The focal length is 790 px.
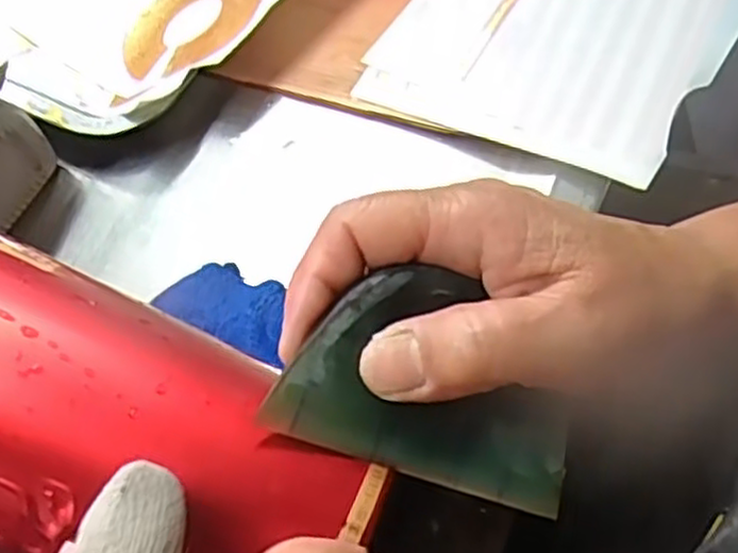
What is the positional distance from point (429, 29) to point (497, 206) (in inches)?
9.18

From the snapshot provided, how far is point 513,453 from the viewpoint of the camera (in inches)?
8.81

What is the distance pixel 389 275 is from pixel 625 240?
0.065 metres

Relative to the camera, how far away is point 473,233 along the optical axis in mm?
208

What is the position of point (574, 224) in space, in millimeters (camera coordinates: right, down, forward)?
(55, -14, 210)

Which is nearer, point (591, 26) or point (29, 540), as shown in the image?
point (29, 540)

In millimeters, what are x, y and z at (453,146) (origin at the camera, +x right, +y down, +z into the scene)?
(42, -65, 392)

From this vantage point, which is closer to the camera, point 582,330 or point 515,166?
point 582,330

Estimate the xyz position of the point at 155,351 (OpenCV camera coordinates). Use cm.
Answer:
(-6.3, 2.2, 23.3)

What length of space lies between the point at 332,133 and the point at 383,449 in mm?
233

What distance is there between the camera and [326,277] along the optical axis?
211 millimetres

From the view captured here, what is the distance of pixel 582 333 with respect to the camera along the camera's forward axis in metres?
0.196

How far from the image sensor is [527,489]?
0.739ft

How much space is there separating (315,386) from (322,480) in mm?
26

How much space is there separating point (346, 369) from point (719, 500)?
125 millimetres

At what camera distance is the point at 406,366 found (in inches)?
7.94

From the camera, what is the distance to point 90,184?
398 mm

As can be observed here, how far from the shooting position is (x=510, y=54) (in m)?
0.385

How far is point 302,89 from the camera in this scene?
0.404 m

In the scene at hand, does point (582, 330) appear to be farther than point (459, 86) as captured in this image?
No

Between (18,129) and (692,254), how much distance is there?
0.299 m
